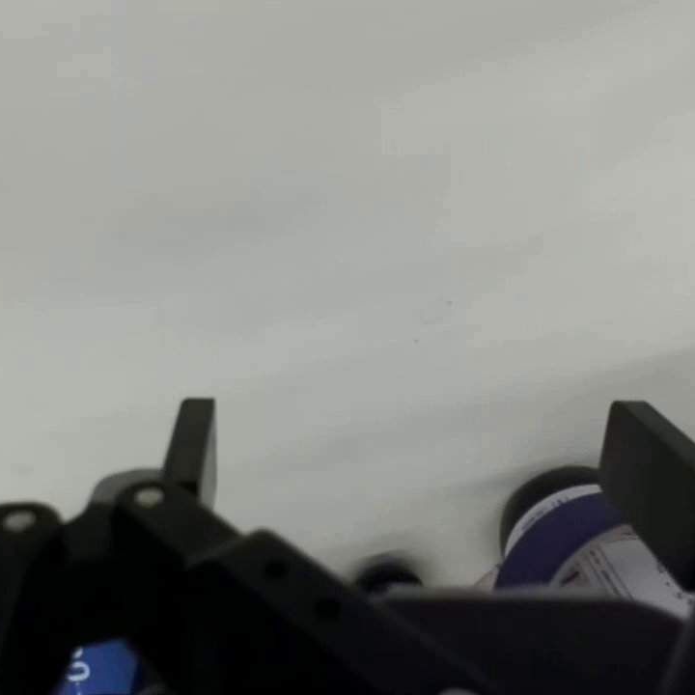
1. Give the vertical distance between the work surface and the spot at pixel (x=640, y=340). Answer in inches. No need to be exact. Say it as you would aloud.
Zero inches
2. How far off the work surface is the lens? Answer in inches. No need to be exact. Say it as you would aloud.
Nine inches
